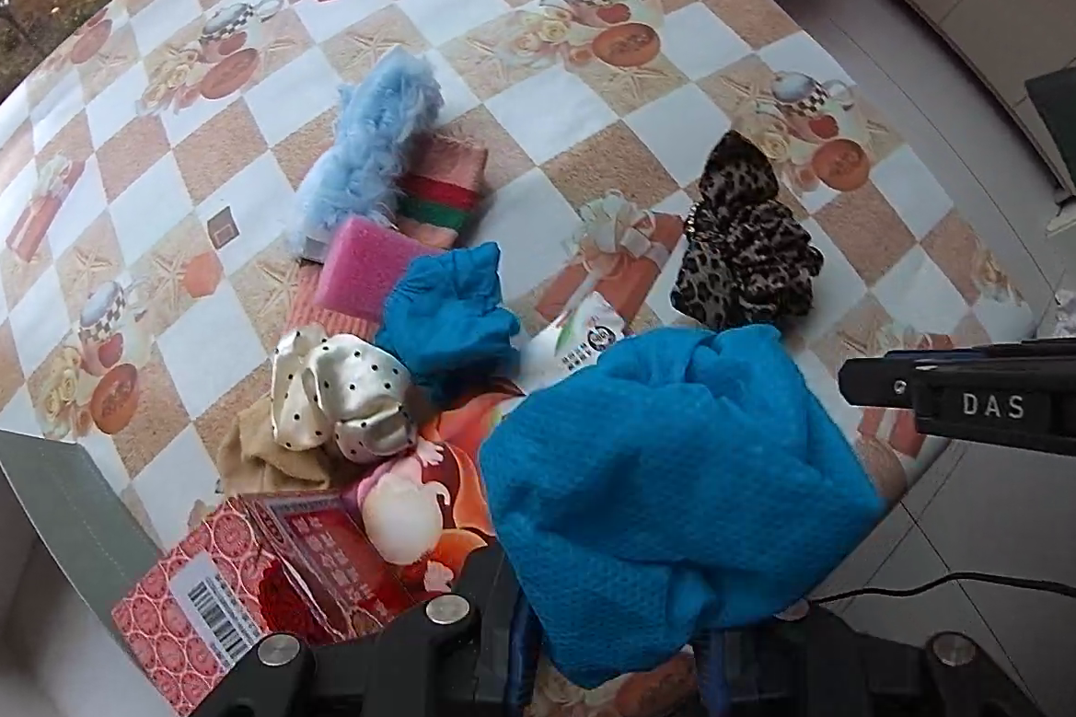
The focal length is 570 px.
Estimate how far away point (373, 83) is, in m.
0.27
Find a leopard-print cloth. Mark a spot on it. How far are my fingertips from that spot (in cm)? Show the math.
Where the fingertips would meet: pixel (612, 507), depth: about 13.1 cm
Leopard-print cloth: pixel (747, 269), depth: about 30.4 cm
Forward = object depth - fingertip depth = 30.4 - 13.1 = 17.3 cm
Right of the fingertips: about 7.4 cm
Down from the fingertips: about -8.5 cm
Total distance = sqrt(forward^2 + right^2 + down^2) = sqrt(17.3^2 + 7.4^2 + (-8.5)^2) = 20.6 cm
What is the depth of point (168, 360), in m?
0.27
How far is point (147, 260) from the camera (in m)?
0.28
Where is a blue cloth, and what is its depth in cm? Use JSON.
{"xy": [676, 489], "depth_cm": 6.6}
